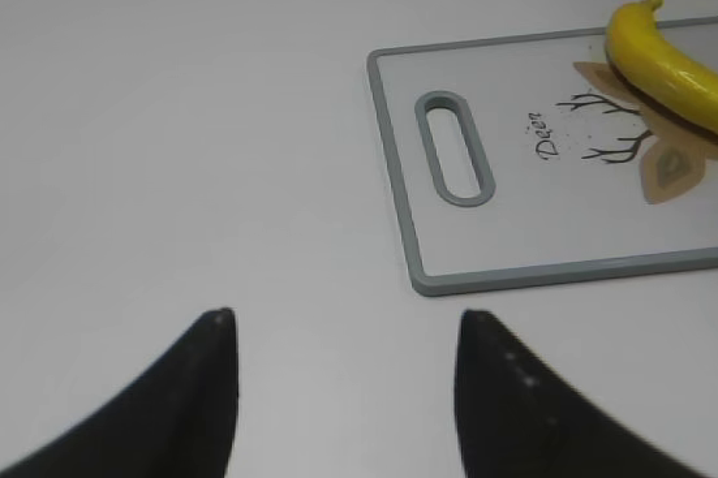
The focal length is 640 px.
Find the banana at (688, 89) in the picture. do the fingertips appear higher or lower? Lower.
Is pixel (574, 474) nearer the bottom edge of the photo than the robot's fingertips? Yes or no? Yes.
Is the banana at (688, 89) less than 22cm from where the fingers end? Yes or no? No.
